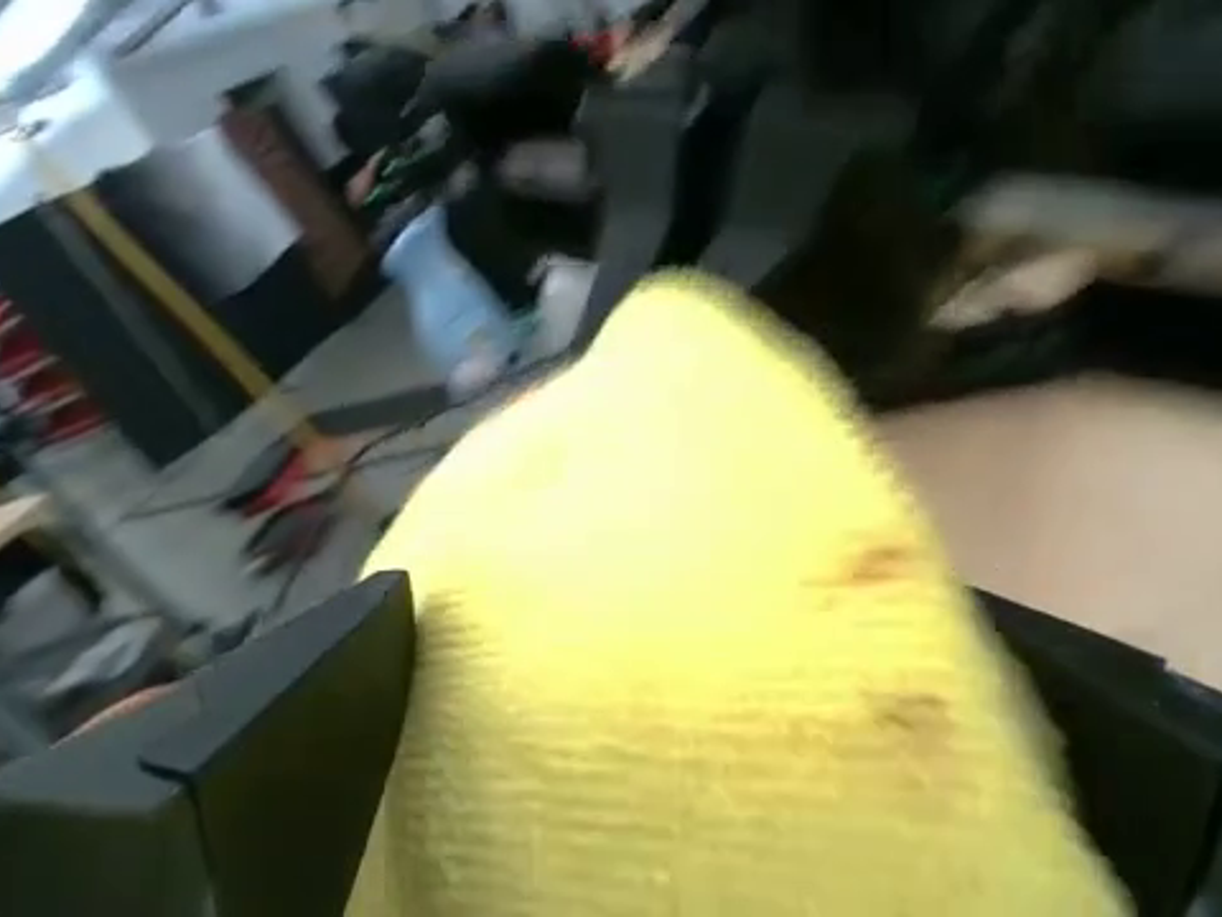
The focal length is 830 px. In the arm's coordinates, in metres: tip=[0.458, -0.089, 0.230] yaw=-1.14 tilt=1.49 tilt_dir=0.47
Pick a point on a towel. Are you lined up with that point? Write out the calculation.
Towel: pixel (716, 635)
Spot straight below the gripper: (671, 610)
Offset right in the image ≈ 0.007 m
Offset up in the image ≈ -0.021 m
Image right, in the arm's axes = (cos(yaw), sin(yaw)) = (cos(-1.14), sin(-1.14)) = (0.418, -0.909)
Image up, in the arm's axes = (-sin(yaw), cos(yaw)) = (0.909, 0.418)
Move = offset right * image right + offset up * image up = 0.007 * (0.418, -0.909) + (-0.021) * (0.909, 0.418) = (-0.016, -0.015) m
Target = tip + move = (0.458, -0.089) + (-0.016, -0.015) = (0.442, -0.104) m
Distance to move = sqrt((-0.016)^2 + (-0.015)^2) = 0.022 m
Lined up (within 0.02 m)? 0.022 >= 0.02, so no
